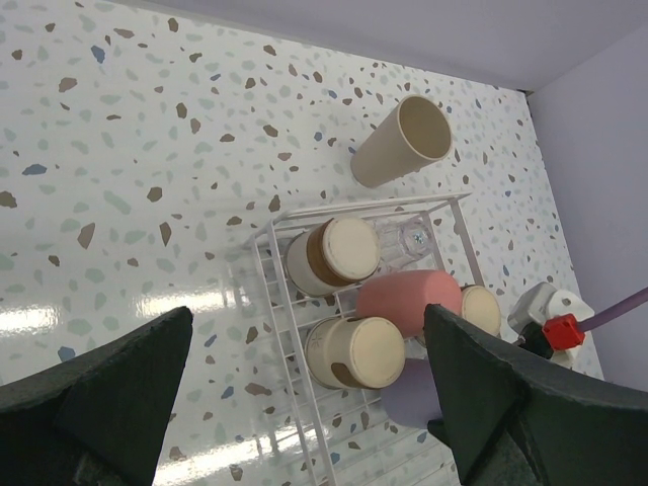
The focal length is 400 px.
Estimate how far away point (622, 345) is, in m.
0.755
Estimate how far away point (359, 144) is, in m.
0.592
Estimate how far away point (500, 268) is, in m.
0.679
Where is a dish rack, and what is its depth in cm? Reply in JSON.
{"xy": [375, 451], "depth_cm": 48.4}
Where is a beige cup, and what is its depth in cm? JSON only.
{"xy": [426, 131], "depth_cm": 51.8}
